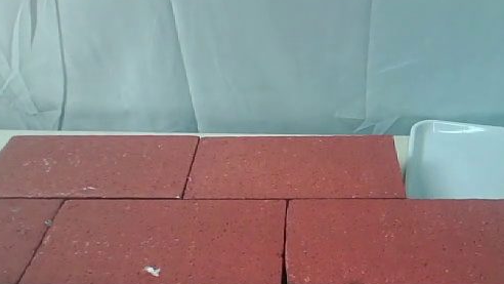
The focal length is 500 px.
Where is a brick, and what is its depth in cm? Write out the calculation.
Location: (346, 166)
Opposite edges: (192, 168), (398, 166)
Size in pixels = √((398 - 192)² + (168 - 166)²) = 206 px
Physical size ≈ 23.2 cm
Distance from the camera = focal length × physical size / size in pixels = 500 × 23.2 / 206 = 56.3 cm
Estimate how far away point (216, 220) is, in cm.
50.9
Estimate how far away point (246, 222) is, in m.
0.506
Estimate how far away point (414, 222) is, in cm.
49.8
